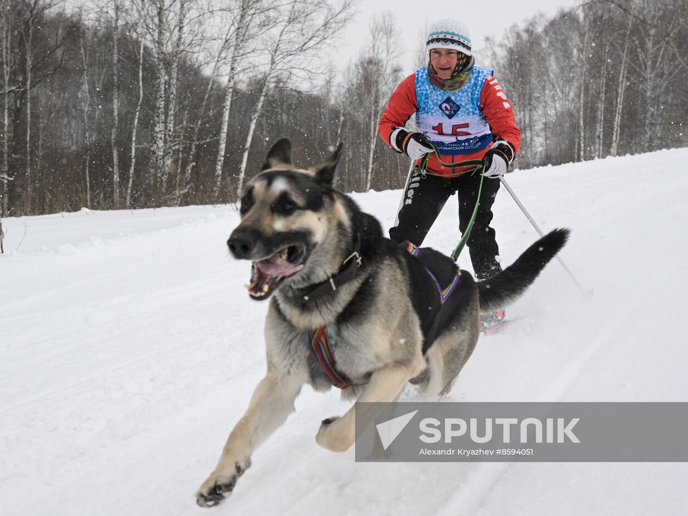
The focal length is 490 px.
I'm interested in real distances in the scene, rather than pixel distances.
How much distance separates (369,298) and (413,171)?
2.24 meters

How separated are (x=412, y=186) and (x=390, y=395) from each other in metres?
2.25

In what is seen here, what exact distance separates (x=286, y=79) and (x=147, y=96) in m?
10.7

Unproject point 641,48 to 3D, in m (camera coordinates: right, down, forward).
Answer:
(17.47, -12.33, 29.38)

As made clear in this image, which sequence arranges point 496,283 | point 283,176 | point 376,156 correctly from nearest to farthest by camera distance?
point 283,176
point 496,283
point 376,156

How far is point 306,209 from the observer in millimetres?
2261

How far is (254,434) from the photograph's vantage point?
2187 millimetres

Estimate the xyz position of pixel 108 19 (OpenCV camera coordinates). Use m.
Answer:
(-8.13, -8.22, 16.59)

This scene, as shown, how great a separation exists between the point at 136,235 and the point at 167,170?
7.05 metres

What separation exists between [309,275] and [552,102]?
1456 inches

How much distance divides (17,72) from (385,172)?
18786 mm

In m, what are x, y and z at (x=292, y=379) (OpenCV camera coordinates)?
(-0.25, 0.58, 2.34)

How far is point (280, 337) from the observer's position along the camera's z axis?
2.37 m

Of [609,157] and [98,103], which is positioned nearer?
[609,157]

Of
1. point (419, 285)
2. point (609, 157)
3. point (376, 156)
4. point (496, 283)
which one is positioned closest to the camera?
point (419, 285)

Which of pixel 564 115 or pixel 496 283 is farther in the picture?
pixel 564 115

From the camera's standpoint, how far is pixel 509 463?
2400 millimetres

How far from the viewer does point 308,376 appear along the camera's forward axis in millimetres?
2369

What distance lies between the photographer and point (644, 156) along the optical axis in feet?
44.9

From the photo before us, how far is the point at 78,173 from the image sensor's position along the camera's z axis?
24.0 metres

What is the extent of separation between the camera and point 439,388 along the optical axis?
3.12 metres

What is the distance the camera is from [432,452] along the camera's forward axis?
8.48 feet

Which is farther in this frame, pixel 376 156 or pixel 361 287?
pixel 376 156
